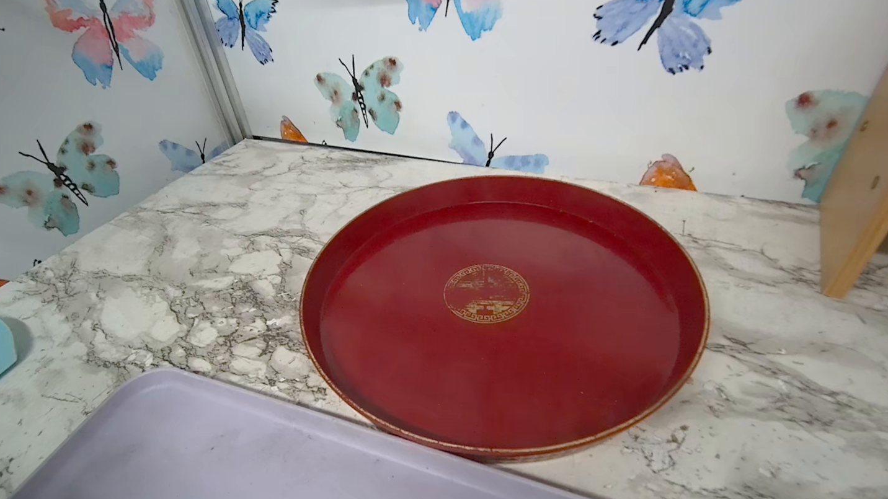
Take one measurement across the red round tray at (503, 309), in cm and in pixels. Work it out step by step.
Actual size ~ 28.5 cm
Edge pixels: (301, 317), (707, 317)
Size in pixels = 707 - 301 = 406 px
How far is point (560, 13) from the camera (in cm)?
42.4
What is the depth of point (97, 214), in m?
0.590
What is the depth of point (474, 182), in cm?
44.6
